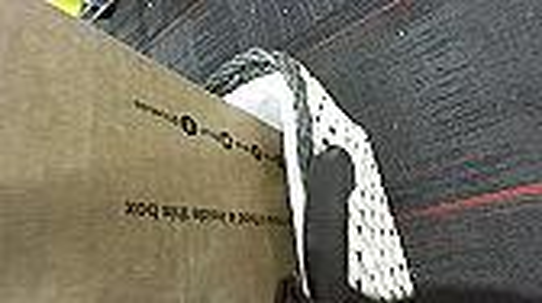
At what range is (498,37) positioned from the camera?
37.7cm

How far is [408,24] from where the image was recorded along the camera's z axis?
17.38 inches

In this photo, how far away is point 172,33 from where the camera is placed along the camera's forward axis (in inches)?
31.05

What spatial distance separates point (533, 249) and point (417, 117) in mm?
208

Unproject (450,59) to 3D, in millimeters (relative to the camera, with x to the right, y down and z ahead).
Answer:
(269, -137, 404)

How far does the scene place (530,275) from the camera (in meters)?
0.325

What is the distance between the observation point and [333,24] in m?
0.513

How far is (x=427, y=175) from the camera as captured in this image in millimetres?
399

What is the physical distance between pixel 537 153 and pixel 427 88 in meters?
0.152

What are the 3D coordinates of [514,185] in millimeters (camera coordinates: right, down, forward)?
(311, 39, 346)

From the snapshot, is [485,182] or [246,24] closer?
[485,182]

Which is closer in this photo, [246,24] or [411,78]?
[411,78]

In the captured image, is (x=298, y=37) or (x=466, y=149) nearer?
(x=466, y=149)

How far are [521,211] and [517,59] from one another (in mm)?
194

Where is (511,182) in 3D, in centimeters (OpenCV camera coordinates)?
(30.8, 3.5, 34.8)

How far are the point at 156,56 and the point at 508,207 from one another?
2.772 ft

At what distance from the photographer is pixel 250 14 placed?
63.5 cm

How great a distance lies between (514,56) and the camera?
1.195 feet

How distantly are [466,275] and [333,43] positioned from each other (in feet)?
1.338

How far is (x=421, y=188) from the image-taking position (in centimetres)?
40.1

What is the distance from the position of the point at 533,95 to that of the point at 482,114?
0.182 ft
